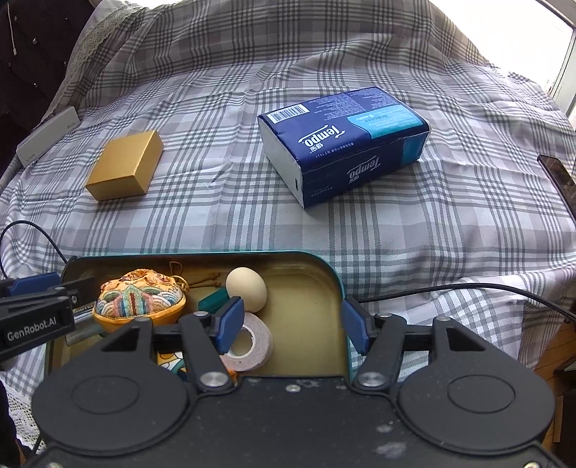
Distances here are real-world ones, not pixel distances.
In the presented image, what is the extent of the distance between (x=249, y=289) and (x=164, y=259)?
9.6 centimetres

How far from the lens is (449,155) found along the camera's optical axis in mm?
298

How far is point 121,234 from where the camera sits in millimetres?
265

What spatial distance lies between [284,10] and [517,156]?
51.9 centimetres

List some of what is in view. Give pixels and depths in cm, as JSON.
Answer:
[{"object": "tape roll", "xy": [253, 341], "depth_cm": 19.6}, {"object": "tin", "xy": [325, 273], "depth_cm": 22.3}, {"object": "tissue pack", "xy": [345, 143], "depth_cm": 22.9}, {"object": "pouch", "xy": [138, 300], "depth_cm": 17.1}, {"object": "egg", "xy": [248, 288], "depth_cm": 20.7}, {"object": "checked cloth", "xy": [432, 234], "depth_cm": 24.2}]

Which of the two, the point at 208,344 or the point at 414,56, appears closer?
the point at 208,344

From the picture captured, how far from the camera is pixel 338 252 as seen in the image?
0.811 feet

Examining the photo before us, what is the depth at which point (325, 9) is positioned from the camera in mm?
403

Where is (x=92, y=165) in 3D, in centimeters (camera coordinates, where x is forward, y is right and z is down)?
(33.4, -32.9, -11.6)

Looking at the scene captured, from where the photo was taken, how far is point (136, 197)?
290 mm

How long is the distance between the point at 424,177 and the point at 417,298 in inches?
5.52

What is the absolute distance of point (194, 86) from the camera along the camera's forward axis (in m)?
0.437

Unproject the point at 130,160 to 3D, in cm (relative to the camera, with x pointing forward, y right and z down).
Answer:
(27.6, -20.2, -9.4)

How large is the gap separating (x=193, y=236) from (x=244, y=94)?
27.6 cm

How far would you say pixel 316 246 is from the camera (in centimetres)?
25.0

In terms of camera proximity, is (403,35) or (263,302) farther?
(403,35)

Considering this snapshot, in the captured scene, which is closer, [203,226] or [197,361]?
[197,361]

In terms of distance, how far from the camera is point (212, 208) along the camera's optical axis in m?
0.274
